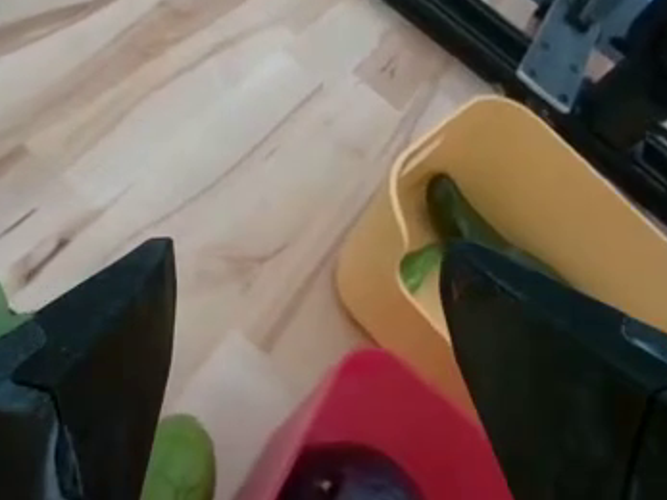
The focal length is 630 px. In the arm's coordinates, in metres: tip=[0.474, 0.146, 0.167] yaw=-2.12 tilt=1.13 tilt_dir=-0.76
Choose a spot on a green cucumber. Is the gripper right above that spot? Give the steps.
Green cucumber: pixel (183, 462)
Going straight down, the gripper lands: below the picture
Offset right in the picture ≈ 0.022 m
Offset up in the picture ≈ 0.006 m
Picture right, in the arm's axes = (cos(yaw), sin(yaw)) = (cos(-2.12), sin(-2.12)) = (-0.522, -0.853)
Picture up, in the arm's axes = (-sin(yaw), cos(yaw)) = (0.853, -0.522)
Move = offset right × picture right + offset up × picture up = 0.022 × (-0.522, -0.853) + 0.006 × (0.853, -0.522) = (-0.006, -0.022) m
Goal = tip + move = (0.474, 0.146) + (-0.006, -0.022) = (0.468, 0.124) m
Length of the move = √((-0.006)² + (-0.022)²) = 0.023 m
Lined up (within 0.02 m)? 0.023 ≥ 0.02, so no
